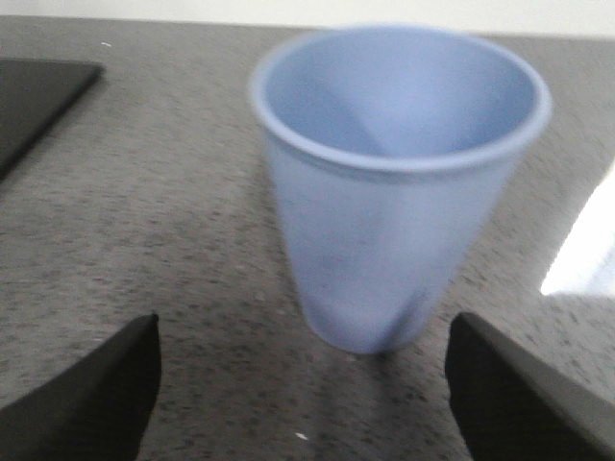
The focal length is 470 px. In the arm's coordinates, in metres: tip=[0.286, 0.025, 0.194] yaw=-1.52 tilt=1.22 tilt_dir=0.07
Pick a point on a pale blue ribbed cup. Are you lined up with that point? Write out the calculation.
Pale blue ribbed cup: at (400, 127)
Going straight down, the gripper lands: below the image
Gap right in the image ~ 0.037 m
Gap up in the image ~ 0.093 m
Image right, in the arm's axes = (cos(yaw), sin(yaw)) = (cos(-1.52), sin(-1.52)) = (0.051, -0.999)
Image up, in the arm's axes = (-sin(yaw), cos(yaw)) = (0.999, 0.051)
Move = gap right * image right + gap up * image up = 0.037 * (0.051, -0.999) + 0.093 * (0.999, 0.051) = (0.095, -0.032) m
Target = tip + move = (0.286, 0.025) + (0.095, -0.032) = (0.381, -0.007) m
Length of the move = sqrt(0.095**2 + (-0.032)**2) = 0.100 m
Lined up (within 0.02 m)? 0.100 >= 0.02, so no
